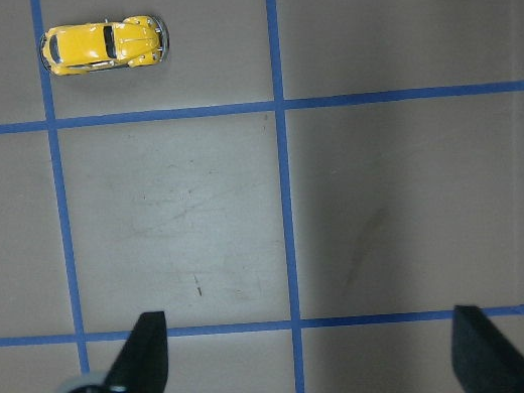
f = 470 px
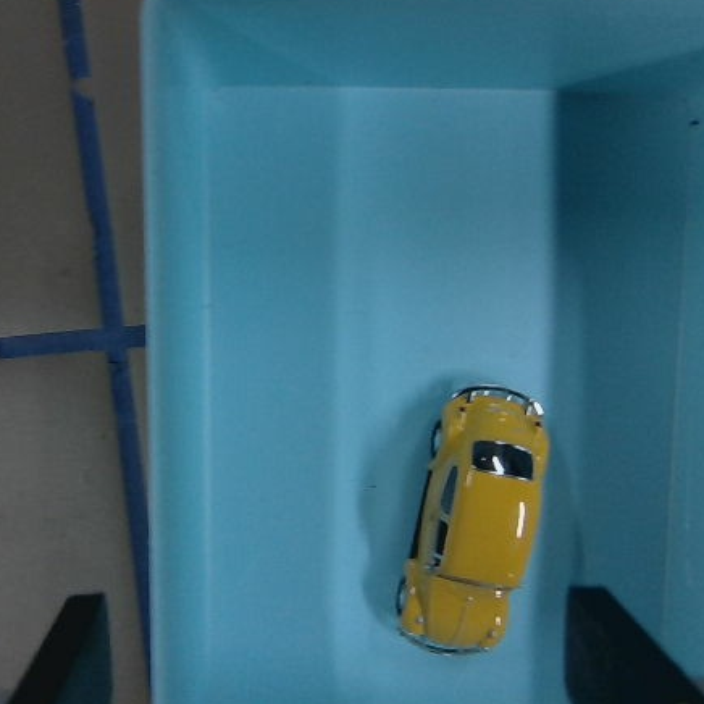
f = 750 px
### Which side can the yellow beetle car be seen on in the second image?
right

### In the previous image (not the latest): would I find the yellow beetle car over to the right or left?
left

